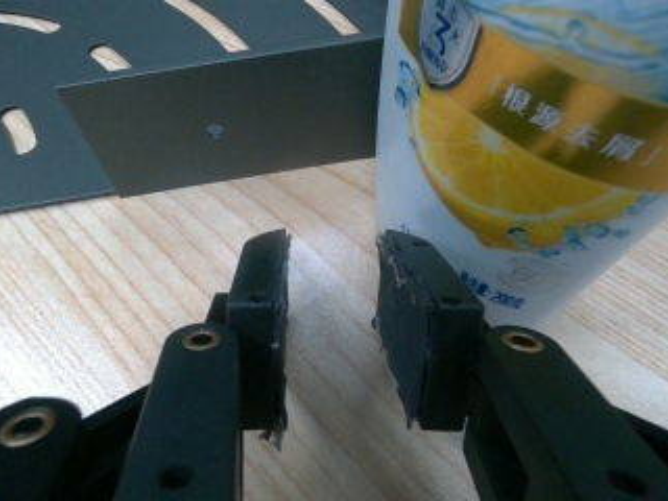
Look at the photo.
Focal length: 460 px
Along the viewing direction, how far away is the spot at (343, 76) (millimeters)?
The camera is 110 millimeters from the spot at (343, 76).

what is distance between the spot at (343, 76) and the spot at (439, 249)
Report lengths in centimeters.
Just about 5.2 centimeters.

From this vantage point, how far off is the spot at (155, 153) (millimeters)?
That's 116 millimeters.

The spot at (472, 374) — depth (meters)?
About 0.074 meters from the camera.

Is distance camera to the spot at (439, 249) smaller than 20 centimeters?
Yes

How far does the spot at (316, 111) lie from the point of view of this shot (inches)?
About 4.6 inches from the camera.

